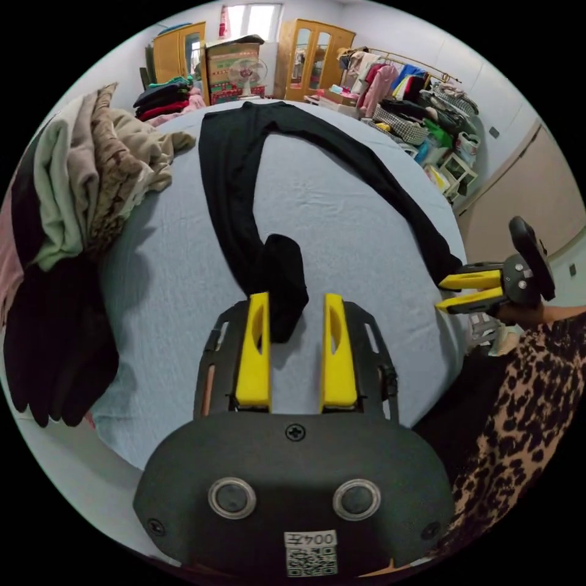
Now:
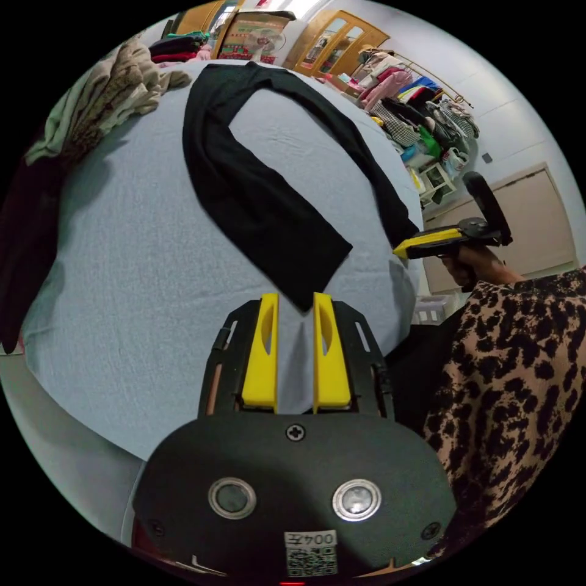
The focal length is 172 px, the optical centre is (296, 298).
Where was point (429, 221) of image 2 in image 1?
[462, 216]
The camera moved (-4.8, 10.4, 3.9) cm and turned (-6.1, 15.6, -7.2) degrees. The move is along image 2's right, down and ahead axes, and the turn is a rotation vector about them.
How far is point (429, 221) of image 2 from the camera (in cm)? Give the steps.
In image 1: (462, 216)
Lens distortion: too large to triangulate
Depth by eye: about 224.7 cm
